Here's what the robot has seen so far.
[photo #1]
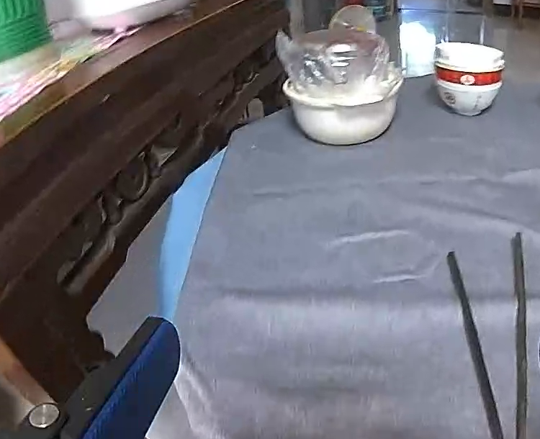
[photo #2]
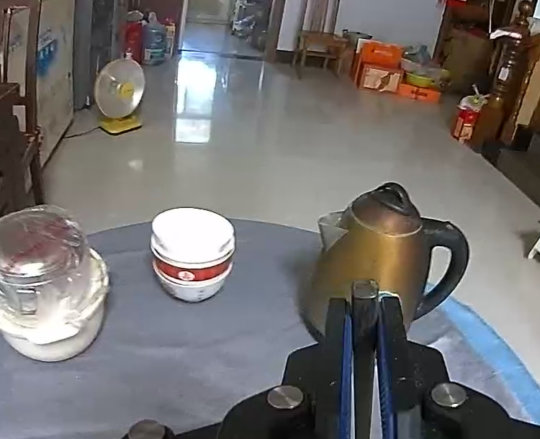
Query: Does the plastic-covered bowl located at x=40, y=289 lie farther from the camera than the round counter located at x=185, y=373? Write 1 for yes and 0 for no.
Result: 0
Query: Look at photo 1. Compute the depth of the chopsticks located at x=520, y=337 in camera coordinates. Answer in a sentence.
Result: The distance between the lens and the chopsticks located at x=520, y=337 is 0.325m.
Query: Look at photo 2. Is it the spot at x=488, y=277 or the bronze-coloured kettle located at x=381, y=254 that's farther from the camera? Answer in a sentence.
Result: Of the spot at x=488, y=277 and the bronze-coloured kettle located at x=381, y=254, the camera is farther from the spot at x=488, y=277.
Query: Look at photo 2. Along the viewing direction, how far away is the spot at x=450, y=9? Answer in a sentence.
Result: The camera sees the spot at x=450, y=9 at a depth of 4.298m.
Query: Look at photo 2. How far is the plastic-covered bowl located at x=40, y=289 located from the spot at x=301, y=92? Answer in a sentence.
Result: distance from the plastic-covered bowl located at x=40, y=289 to the spot at x=301, y=92 is roughly 3.468m
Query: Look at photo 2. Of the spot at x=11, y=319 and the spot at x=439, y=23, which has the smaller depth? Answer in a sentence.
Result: The spot at x=11, y=319 and the spot at x=439, y=23 differ in depth, and the closer of them is the spot at x=11, y=319.
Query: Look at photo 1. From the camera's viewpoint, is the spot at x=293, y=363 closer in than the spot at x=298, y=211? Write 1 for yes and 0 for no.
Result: 1
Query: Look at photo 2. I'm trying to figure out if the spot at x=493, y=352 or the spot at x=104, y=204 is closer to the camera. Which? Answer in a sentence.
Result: Weighing the spot at x=493, y=352 against the spot at x=104, y=204 for camera distance, the nearer is the spot at x=493, y=352.
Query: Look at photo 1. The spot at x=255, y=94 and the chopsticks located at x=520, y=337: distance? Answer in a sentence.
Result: The straight-line distance between the spot at x=255, y=94 and the chopsticks located at x=520, y=337 is 0.727m.
